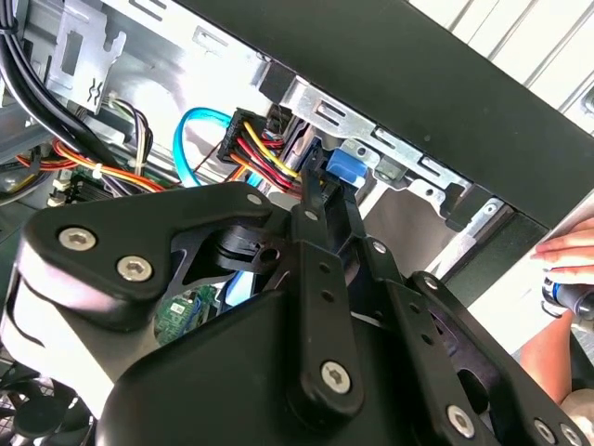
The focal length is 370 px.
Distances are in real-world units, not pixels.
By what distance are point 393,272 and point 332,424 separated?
6.3 cm

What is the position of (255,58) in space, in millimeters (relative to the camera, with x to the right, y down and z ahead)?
(-14, -56, 125)

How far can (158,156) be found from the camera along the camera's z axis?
321mm

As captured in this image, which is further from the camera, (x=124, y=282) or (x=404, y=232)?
(x=404, y=232)

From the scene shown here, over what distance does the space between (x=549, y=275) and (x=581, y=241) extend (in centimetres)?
4.6

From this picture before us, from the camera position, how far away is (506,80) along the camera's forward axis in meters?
0.122

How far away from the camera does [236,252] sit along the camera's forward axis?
0.366ft

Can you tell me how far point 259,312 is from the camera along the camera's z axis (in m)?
0.080

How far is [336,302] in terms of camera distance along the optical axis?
0.083 metres

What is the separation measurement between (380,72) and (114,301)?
0.104 meters

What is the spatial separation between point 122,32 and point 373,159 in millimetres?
178

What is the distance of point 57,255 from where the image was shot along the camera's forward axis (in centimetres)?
6.5

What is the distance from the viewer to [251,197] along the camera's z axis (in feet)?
0.377

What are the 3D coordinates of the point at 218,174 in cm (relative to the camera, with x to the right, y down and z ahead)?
(-6.9, -4.2, 32.8)

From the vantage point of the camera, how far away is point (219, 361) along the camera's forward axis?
0.065 m

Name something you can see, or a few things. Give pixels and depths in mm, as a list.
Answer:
- disk (324, 176): 157 mm

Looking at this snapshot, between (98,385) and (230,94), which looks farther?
(230,94)
